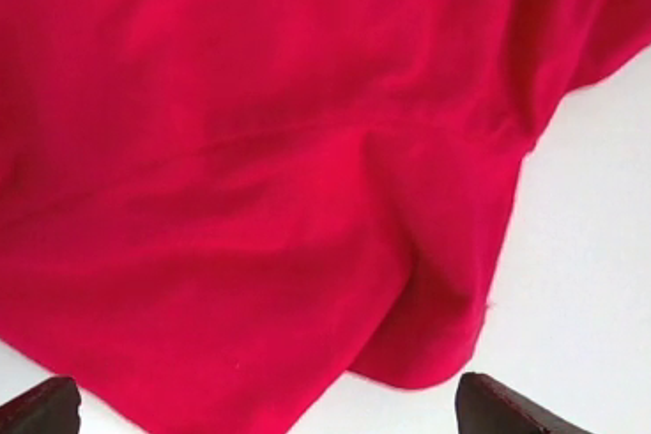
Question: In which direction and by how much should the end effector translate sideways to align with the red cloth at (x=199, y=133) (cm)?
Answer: 1.9 centimeters left, roughly.

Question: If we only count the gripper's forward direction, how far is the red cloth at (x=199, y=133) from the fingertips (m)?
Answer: It's 0.085 meters.

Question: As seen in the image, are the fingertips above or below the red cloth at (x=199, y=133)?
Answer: The fingertips appear below the red cloth at (x=199, y=133) in the image.

